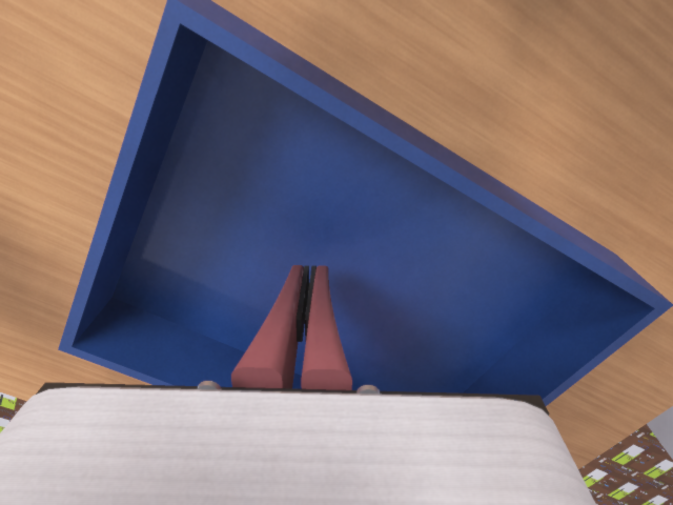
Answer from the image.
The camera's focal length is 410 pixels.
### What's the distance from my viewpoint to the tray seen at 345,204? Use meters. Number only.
0.150

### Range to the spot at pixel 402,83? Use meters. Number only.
0.131

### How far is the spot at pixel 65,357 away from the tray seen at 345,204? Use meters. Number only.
0.155

